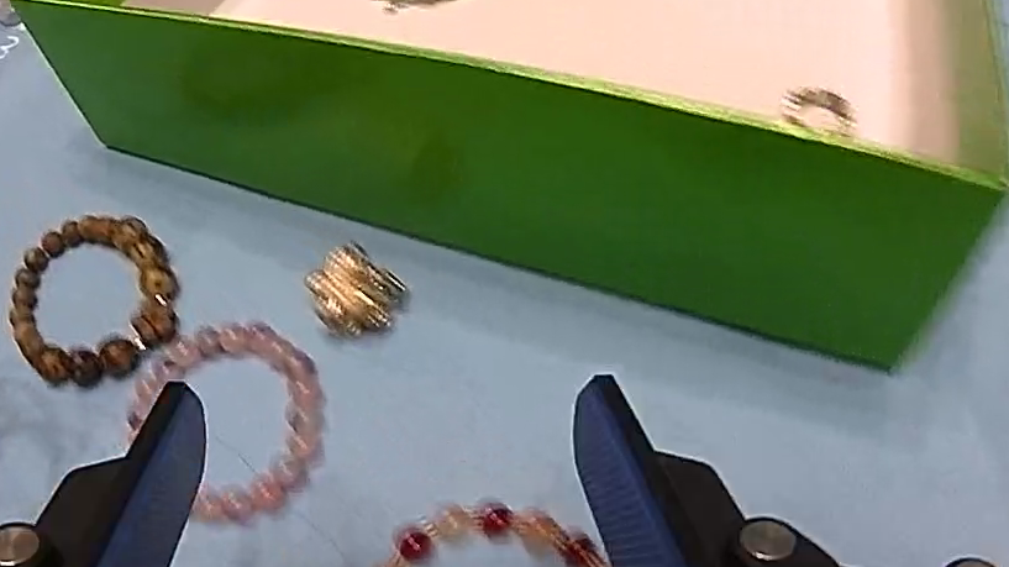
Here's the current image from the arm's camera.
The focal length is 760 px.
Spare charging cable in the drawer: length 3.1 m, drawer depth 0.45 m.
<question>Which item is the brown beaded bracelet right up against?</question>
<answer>It's right next to the pink beaded bracelet.</answer>
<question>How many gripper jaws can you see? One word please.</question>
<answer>Two</answer>
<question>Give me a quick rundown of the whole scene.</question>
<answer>A gripper with two dark jaws is over a light blue surface with beaded bracelets and a shiny gold piece on it. Behind them is an open green box with a pale interior and a small ring-like item inside. The picture is a bit blurry.</answer>
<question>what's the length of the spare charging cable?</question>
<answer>3.1 m</answer>
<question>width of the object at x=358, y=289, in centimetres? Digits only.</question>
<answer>2.5</answer>
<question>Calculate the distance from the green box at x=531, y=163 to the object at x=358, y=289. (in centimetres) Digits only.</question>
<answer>5.9</answer>
